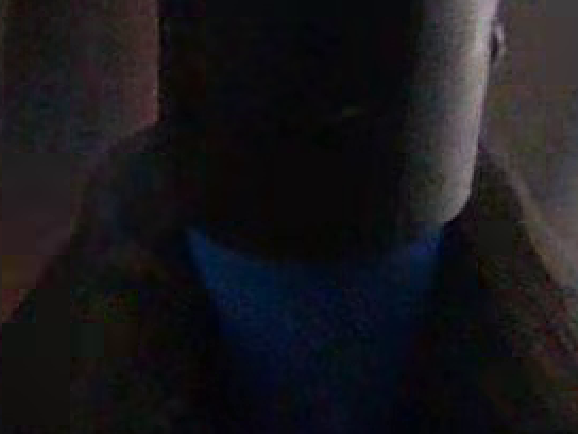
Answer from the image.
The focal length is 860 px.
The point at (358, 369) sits 7 cm from the camera.
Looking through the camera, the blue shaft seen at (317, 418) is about 7 cm away.
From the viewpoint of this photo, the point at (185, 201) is 6 cm away.
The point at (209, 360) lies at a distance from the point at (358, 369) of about 1 cm.
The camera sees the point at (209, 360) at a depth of 7 cm.
